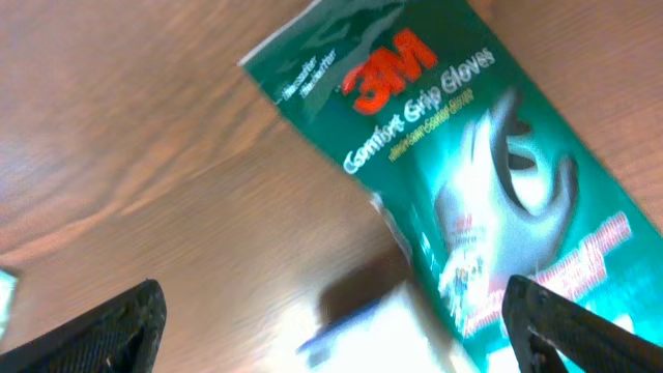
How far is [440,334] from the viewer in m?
0.230

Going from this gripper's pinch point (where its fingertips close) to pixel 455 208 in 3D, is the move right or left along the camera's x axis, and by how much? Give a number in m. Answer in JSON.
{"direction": "right", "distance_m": 0.078}

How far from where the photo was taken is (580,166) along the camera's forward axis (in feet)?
0.659

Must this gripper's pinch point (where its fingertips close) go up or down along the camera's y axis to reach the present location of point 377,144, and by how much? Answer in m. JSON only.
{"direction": "up", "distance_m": 0.060}

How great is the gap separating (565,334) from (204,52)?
0.278 meters

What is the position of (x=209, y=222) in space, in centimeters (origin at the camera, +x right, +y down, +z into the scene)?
(-9.4, 3.0, 26.7)

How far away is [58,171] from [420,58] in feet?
1.047

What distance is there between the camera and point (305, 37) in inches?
9.05

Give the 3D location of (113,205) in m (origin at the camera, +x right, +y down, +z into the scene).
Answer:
(-0.185, 0.018, 0.287)

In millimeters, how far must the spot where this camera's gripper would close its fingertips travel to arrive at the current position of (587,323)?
60

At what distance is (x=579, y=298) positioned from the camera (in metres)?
0.196

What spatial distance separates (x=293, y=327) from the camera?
0.835ft

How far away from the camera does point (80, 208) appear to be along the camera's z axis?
295 millimetres

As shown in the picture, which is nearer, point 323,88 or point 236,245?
point 323,88

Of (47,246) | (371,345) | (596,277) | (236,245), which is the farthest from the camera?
(47,246)

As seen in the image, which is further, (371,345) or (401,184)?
(371,345)

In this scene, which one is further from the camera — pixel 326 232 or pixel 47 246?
pixel 47 246

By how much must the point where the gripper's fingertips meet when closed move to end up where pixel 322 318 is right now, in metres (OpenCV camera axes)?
(-0.004, 0.064, 0.154)

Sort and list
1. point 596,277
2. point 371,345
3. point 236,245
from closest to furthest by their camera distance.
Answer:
1. point 596,277
2. point 371,345
3. point 236,245

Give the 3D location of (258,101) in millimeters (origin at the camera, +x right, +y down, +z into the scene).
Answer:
(-53, -64, 255)

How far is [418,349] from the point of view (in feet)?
0.767

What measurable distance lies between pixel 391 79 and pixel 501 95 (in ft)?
0.222

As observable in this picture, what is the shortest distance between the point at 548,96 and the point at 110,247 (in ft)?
1.166

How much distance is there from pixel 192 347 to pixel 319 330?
11.1cm

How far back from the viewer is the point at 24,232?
0.310 meters

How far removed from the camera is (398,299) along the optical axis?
236 mm

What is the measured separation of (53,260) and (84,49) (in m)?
0.191
